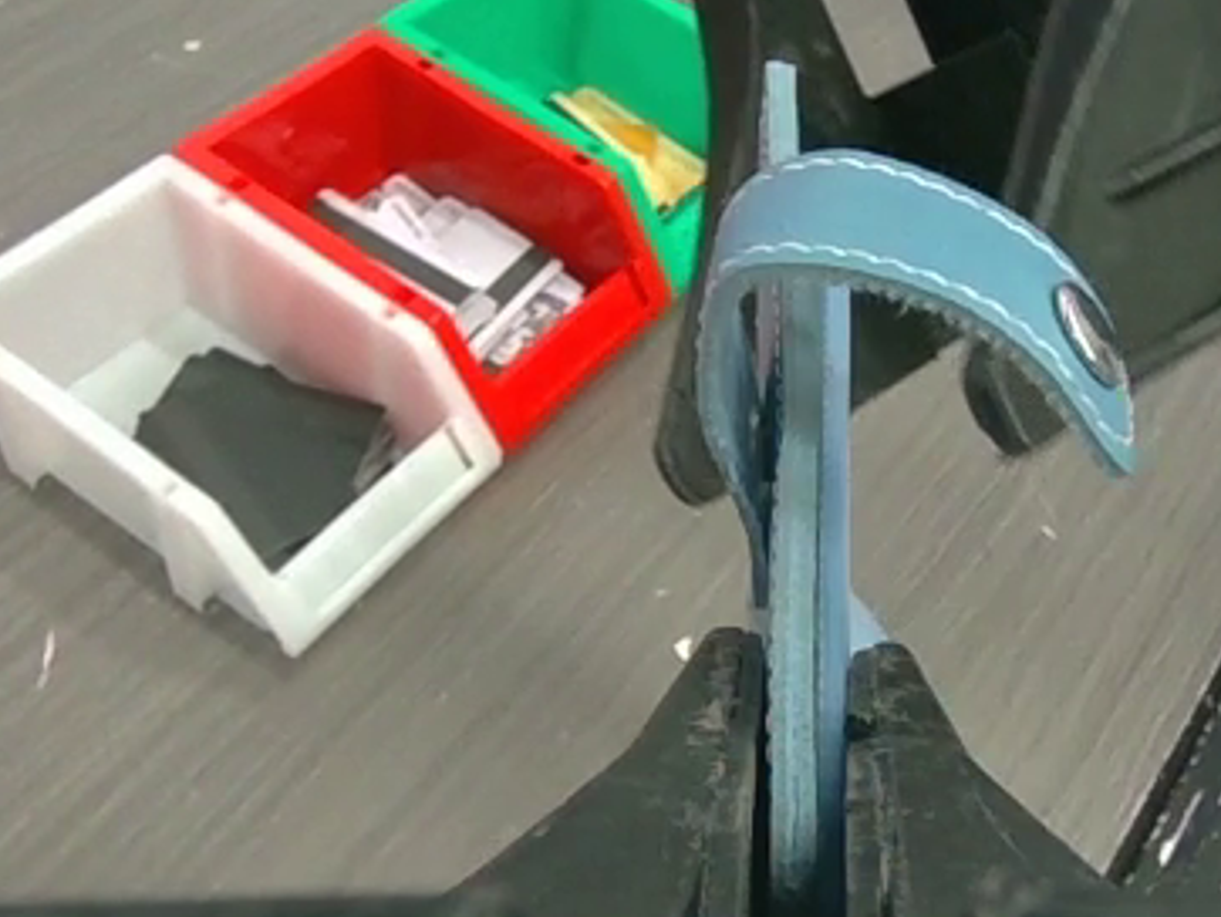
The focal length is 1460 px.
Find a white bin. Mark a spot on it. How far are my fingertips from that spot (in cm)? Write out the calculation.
Where the fingertips would meet: pixel (794, 666), depth ≈ 14.9 cm
White bin: pixel (160, 278), depth ≈ 61.8 cm
Forward = object depth - fingertip depth = 61.8 - 14.9 = 46.9 cm
Right of the fingertips ≈ -27.8 cm
Down from the fingertips ≈ -10.9 cm
Total distance = √(forward² + right² + down²) = √(46.9² + (-27.8)² + (-10.9)²) = 55.6 cm
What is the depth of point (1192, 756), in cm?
62.6
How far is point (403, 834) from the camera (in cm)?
53.1
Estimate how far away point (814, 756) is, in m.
0.112
